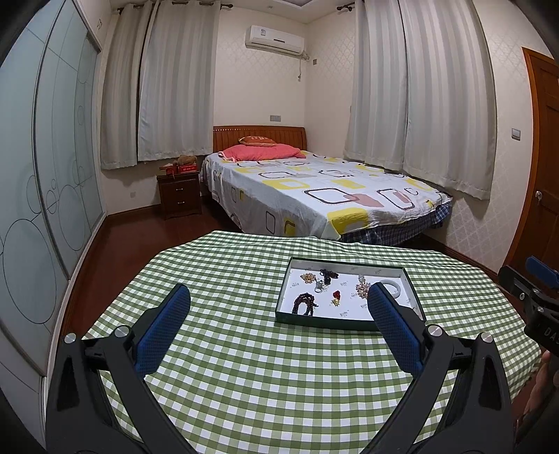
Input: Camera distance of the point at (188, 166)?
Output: 6.8 feet.
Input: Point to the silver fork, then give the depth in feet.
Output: I can't answer that: there isn't a silver fork in the photo.
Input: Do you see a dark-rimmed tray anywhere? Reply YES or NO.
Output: YES.
